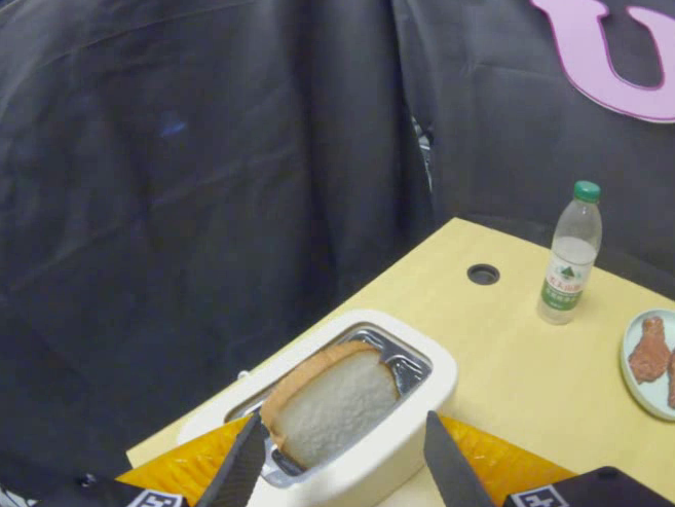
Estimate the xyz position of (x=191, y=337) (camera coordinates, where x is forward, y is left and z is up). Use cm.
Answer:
(62.4, 30.2, -19.0)

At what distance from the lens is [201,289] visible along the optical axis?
60.8 centimetres

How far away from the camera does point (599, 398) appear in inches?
11.23

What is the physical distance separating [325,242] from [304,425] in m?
0.604

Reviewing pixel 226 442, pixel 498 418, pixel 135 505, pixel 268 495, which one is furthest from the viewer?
pixel 498 418

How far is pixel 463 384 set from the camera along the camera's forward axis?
363 millimetres

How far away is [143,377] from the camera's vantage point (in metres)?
0.581

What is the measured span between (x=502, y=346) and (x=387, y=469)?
0.296 meters

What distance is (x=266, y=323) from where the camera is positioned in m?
0.713

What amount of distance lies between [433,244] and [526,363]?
13.13 inches

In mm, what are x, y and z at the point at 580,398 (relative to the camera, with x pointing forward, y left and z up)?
(297, -301, -195)

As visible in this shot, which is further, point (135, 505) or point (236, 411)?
point (236, 411)

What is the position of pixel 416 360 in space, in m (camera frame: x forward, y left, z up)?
(0.224, -0.056, -0.087)

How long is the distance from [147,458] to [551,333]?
0.593m

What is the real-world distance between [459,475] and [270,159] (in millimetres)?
610

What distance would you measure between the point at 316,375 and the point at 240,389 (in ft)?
0.283

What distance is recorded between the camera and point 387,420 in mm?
182

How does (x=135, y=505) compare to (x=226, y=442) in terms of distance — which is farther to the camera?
(x=226, y=442)

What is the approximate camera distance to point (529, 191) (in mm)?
607

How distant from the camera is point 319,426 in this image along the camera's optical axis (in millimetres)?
175

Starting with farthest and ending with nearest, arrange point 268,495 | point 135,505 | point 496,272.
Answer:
point 496,272 > point 268,495 > point 135,505

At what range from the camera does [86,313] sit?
481 mm
